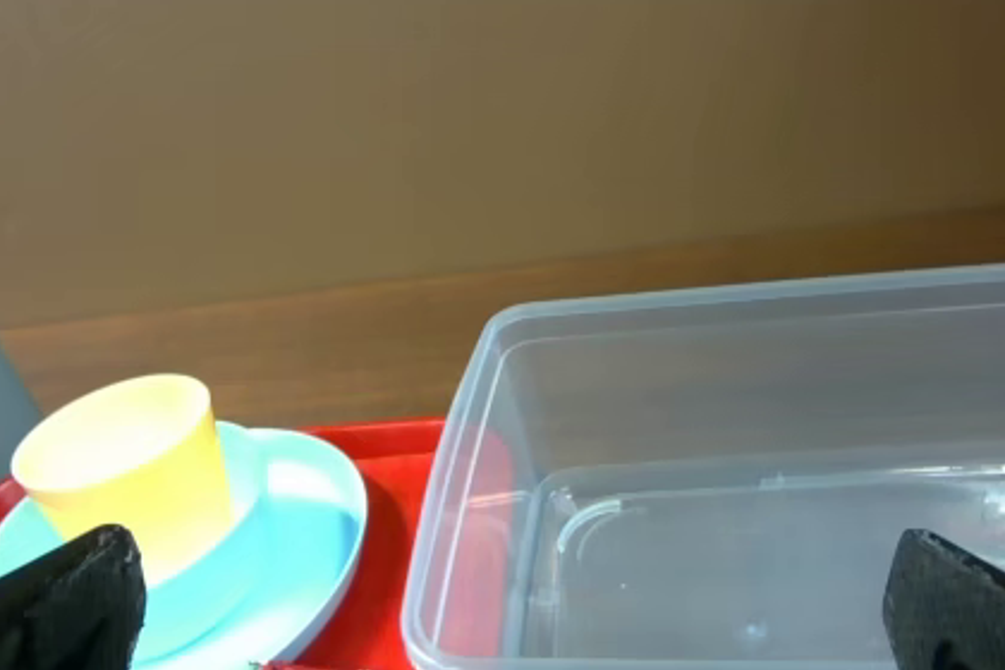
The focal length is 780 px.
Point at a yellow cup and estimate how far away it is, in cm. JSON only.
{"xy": [120, 458], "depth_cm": 31.3}
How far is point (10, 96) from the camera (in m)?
0.588
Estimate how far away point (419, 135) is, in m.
0.585
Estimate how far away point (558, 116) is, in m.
0.573
